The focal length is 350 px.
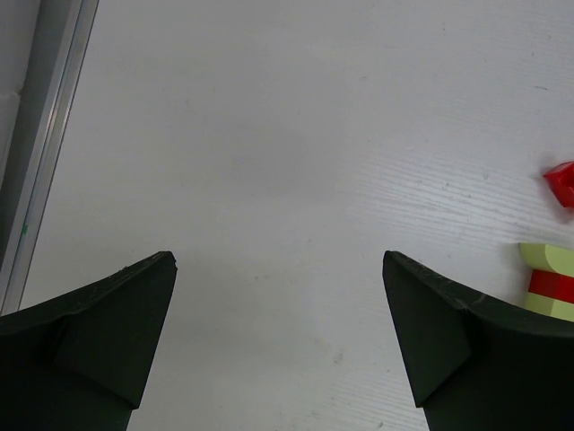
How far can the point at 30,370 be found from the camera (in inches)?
2.72

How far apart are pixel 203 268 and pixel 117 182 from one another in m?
0.107

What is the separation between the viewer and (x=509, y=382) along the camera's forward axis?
0.064 metres

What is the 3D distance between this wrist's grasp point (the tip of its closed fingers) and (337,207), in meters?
0.157

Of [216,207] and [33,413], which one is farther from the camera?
[216,207]

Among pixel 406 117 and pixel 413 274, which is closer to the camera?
pixel 413 274

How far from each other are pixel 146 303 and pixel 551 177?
317 mm

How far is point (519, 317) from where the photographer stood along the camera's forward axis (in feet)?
0.250

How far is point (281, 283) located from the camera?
0.975 feet

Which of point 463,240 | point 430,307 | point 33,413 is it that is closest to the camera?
point 33,413

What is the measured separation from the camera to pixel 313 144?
30.0 cm

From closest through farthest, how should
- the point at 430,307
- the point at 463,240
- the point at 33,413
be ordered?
the point at 33,413 → the point at 430,307 → the point at 463,240

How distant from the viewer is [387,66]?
30.0 centimetres

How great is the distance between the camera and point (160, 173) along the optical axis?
0.305 m

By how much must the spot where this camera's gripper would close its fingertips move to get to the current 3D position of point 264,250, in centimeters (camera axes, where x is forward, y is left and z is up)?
(14.9, 1.6, -1.0)

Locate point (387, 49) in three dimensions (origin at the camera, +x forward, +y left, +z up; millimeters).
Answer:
(301, -85, 147)

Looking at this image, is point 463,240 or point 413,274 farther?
point 463,240

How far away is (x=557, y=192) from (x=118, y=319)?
331mm

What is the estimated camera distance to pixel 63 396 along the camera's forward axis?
7.9cm

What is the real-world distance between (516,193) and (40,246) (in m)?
0.414

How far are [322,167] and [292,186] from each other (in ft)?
0.098

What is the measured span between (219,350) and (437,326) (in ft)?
0.787

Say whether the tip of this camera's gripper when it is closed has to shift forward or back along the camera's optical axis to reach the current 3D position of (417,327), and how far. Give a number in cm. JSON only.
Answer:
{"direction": "back", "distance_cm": 4.0}

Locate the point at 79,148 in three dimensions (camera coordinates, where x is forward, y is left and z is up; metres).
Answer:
(0.310, 0.187, 0.064)

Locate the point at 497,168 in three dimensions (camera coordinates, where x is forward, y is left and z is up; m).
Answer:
(0.293, -0.175, 0.044)

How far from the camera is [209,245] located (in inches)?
11.85

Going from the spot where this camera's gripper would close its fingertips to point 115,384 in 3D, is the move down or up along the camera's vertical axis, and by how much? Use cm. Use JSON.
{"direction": "down", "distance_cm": 3.2}
